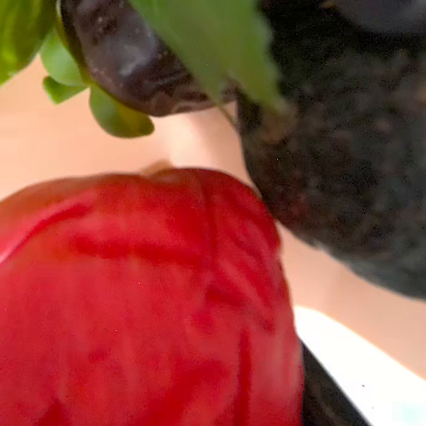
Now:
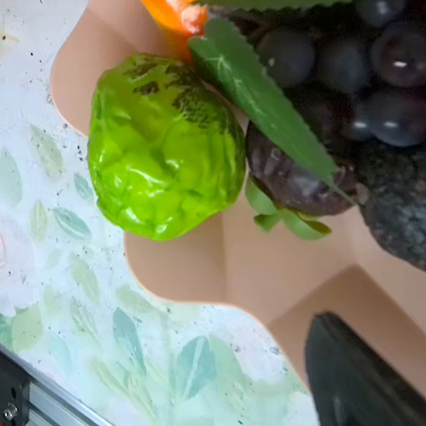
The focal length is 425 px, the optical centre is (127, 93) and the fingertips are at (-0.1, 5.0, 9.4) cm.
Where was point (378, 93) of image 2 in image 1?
out of view
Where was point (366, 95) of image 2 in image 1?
out of view
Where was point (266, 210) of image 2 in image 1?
[63, 76]
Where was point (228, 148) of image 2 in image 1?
out of view
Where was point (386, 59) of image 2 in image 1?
out of view
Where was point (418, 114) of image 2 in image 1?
out of view
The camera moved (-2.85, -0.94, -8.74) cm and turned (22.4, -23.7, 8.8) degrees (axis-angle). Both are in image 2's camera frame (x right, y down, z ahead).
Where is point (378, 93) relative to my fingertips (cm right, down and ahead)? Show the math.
In image 1: out of view, so can't triangulate
Depth ≈ 12.8 cm
Right of the camera = (x - centre x) × depth / focal length = (378 - 127) × 12.8 / 425 = 7.6 cm
Down from the camera = (y - centre y) × depth / focal length = (93 - 93) × 12.8 / 425 = 0.0 cm
From the fingertips = (right, down, depth) - fingertips = (7.6, 0.0, 12.8) - (-0.1, 5.0, 9.4) = (7.7, -5.0, 3.4) cm
Is that point where the fingertips would close? no
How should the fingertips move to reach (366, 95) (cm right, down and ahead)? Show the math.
In image 1: out of view, so can't triangulate
Depth ≈ 13.2 cm
Right of the camera = (x - centre x) × depth / focal length = (366 - 127) × 13.2 / 425 = 7.4 cm
Down from the camera = (y - centre y) × depth / focal length = (95 - 93) × 13.2 / 425 = 0.1 cm
From the fingertips = (right, down, depth) - fingertips = (7.4, 0.1, 13.2) - (-0.1, 5.0, 9.4) = (7.5, -4.9, 3.8) cm
Is that point where the fingertips would close? no
